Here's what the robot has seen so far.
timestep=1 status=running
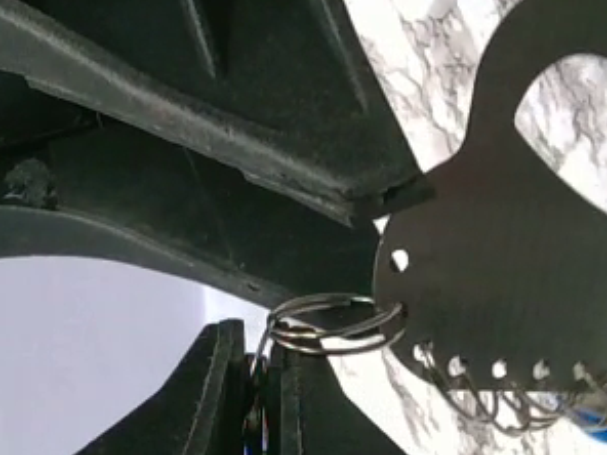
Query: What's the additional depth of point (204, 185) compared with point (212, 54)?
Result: approx. 32 millimeters
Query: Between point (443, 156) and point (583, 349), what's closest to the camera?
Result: point (583, 349)
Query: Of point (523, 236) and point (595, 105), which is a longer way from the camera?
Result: point (595, 105)
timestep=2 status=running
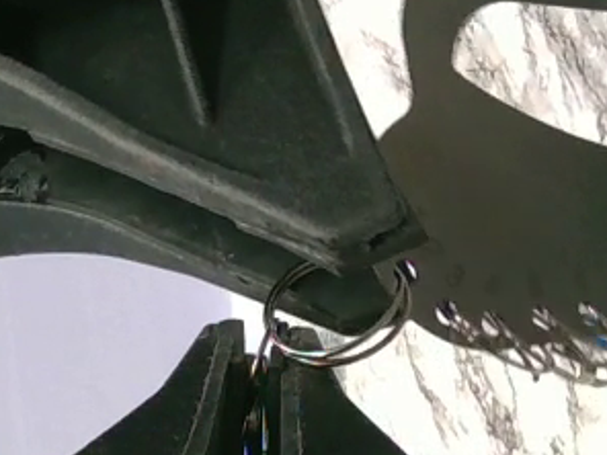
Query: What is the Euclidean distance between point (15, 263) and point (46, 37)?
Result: approx. 601 millimeters
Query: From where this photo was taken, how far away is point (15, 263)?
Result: approx. 715 millimeters
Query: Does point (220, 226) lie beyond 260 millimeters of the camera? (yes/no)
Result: no
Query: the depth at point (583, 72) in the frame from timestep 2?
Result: approx. 409 millimeters
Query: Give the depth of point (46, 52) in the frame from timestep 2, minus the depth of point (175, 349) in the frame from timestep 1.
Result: -602 millimeters
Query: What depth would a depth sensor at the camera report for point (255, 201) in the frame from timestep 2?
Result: approx. 123 millimeters
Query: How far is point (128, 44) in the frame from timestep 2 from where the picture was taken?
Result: approx. 149 millimeters
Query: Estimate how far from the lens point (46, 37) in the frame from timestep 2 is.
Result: approx. 155 millimeters
